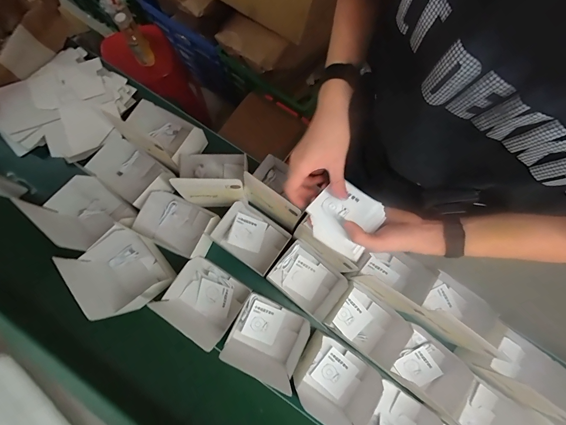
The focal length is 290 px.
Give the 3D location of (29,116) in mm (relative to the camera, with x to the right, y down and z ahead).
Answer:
(-659, -250, 737)

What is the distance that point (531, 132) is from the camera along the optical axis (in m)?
0.256

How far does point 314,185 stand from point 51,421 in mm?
420

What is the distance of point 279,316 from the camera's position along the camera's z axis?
682mm

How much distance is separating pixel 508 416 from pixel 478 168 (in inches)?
24.73

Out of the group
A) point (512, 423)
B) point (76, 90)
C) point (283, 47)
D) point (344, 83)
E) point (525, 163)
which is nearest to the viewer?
point (525, 163)

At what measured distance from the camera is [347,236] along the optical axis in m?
0.433

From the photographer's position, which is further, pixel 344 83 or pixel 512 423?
pixel 512 423

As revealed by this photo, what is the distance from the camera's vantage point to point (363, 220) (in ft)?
1.471

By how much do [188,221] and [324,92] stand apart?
1.543ft

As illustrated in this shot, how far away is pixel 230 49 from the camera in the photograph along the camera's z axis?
1128 mm

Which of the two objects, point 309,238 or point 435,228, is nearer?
point 435,228

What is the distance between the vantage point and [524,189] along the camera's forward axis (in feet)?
1.060

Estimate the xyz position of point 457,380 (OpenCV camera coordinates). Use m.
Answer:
(0.374, 0.361, 0.628)

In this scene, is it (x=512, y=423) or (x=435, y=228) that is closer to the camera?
(x=435, y=228)

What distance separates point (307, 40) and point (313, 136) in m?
0.842

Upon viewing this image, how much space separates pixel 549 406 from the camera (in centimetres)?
61.0

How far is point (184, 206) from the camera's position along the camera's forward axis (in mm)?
738

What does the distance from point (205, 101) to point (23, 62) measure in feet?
3.169

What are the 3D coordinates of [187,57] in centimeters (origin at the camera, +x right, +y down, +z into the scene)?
(-49.4, -80.0, 148.1)

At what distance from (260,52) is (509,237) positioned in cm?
100.8

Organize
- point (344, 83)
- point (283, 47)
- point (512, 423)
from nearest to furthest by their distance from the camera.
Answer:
point (344, 83) < point (512, 423) < point (283, 47)

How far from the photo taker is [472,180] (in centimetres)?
38.1
